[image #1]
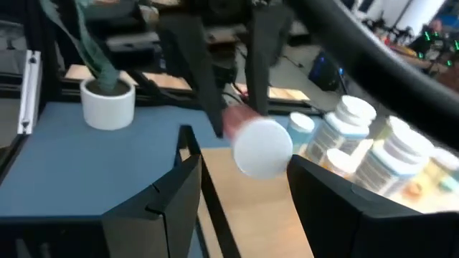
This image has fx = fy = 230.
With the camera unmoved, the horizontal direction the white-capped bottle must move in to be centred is left.
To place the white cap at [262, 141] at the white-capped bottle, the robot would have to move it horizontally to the right in the image.
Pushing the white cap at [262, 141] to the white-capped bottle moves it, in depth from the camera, farther
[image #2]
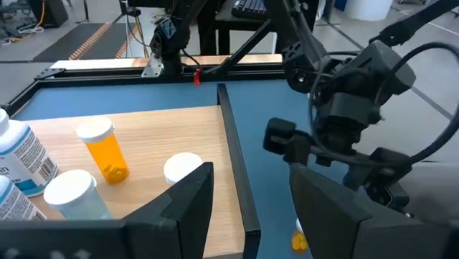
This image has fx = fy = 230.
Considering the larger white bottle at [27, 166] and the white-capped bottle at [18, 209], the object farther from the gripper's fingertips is the larger white bottle.
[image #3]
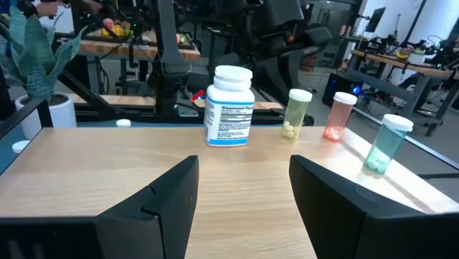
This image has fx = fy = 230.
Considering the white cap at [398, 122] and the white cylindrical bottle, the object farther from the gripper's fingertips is the white cap.
